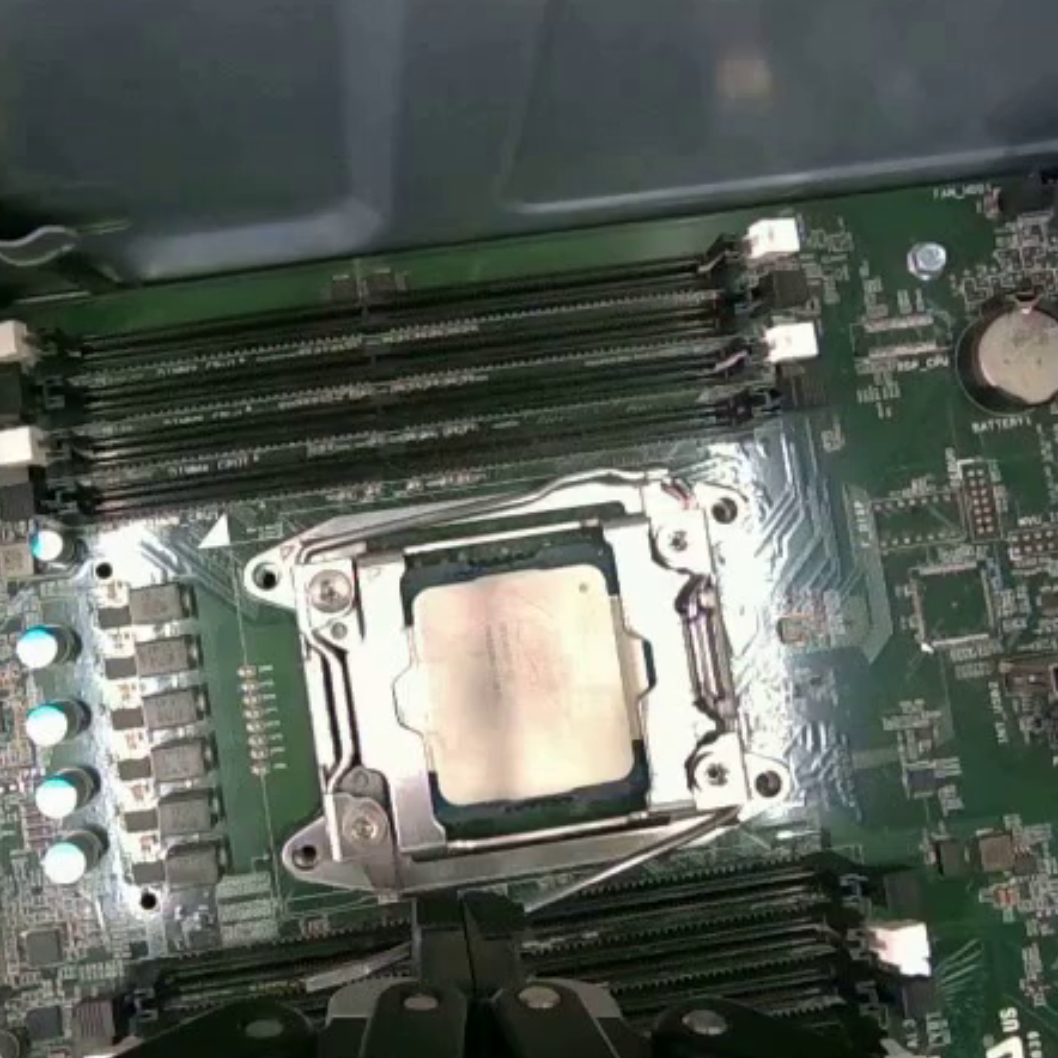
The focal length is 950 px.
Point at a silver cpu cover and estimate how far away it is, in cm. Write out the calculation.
Location: (513, 683)
Edge pixels: (312, 715), (725, 646)
Span in the image = √((725 − 312)² + (715 − 646)²) = 419 px
Actual span ≈ 8.3 cm
Depth = focal length × actual span ÷ span in the image = 950 × 8.3 ÷ 419 = 18.8 cm
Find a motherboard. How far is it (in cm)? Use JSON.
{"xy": [151, 635], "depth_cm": 18.9}
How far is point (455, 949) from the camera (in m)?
0.13
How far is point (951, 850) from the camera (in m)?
0.19
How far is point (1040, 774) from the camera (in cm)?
19.4
